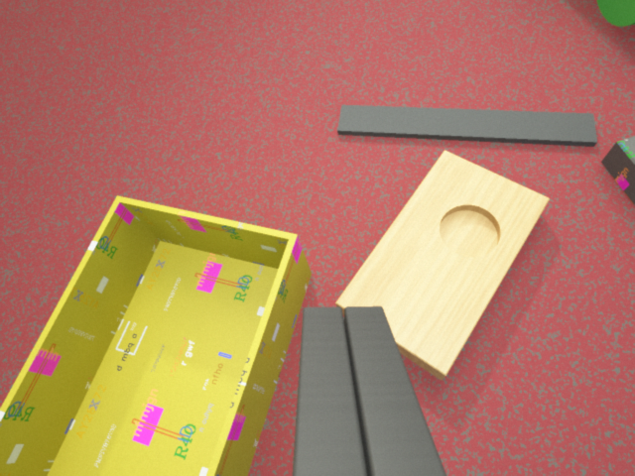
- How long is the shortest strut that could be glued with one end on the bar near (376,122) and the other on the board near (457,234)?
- 0.7 inches
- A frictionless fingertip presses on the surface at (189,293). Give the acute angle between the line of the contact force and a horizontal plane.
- 90°
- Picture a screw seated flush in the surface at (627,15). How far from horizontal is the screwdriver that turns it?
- 0°
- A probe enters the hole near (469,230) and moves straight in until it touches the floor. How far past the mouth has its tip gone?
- 0.2 inches
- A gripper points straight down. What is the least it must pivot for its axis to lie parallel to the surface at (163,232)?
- 0°
